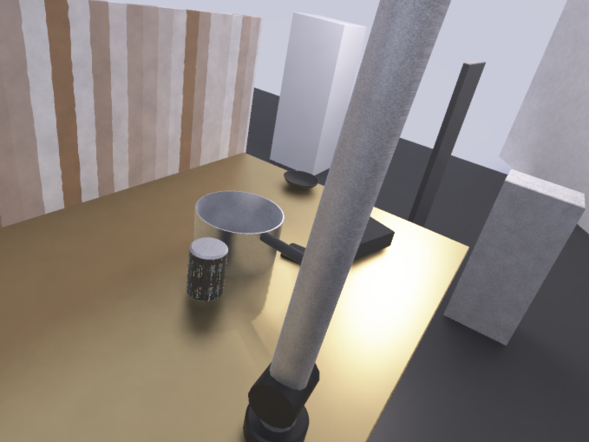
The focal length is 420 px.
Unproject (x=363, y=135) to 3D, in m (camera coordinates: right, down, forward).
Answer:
(0.061, -0.076, 0.375)

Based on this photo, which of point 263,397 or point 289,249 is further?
point 289,249

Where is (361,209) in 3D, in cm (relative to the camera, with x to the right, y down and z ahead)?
(6.5, -1.1, 41.1)

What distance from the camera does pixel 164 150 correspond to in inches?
49.51

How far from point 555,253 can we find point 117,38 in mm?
1953

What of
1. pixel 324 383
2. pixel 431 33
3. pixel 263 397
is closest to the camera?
pixel 431 33

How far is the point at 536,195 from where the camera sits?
1.892 metres

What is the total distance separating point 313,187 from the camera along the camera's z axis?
1.400 metres

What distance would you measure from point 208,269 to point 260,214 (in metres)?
0.289

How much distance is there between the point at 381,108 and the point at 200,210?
2.291ft

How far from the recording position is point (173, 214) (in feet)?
3.663

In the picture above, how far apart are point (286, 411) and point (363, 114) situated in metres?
0.384

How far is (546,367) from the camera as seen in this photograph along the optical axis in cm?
210.6

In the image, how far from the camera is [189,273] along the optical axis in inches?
32.46

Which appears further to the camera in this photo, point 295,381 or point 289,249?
point 289,249

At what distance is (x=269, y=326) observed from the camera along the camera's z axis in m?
0.817

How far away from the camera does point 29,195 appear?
966mm
